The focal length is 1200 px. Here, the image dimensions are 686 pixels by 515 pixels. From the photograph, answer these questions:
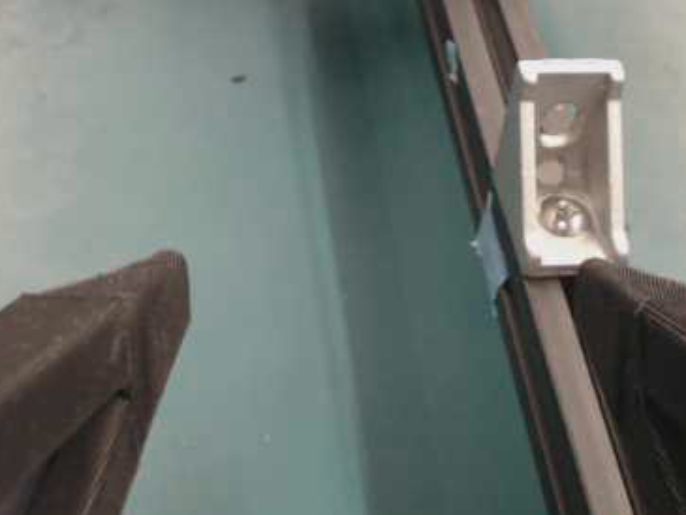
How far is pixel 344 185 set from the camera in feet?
0.924

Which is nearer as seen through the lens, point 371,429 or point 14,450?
point 14,450

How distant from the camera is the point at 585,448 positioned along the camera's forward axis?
19.1 cm

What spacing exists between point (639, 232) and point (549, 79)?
0.079 meters

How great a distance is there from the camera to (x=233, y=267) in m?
0.261

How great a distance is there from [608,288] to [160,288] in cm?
5.8

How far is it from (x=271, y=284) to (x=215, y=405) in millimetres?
34

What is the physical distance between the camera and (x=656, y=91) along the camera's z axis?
316 mm

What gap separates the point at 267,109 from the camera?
0.299 meters

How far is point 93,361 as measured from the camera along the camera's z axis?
0.126 meters

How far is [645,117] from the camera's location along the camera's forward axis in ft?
1.009

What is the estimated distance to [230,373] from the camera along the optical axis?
241 mm

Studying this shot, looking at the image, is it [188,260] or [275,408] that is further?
[188,260]

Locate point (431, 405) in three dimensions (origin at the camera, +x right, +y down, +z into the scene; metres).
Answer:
(0.018, 0.029, 0.238)

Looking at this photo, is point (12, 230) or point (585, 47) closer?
point (12, 230)

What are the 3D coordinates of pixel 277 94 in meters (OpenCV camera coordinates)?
(-0.017, -0.041, 0.304)

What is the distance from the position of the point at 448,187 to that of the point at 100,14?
11.0 centimetres

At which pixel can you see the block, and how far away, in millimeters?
(566, 164), 226 millimeters
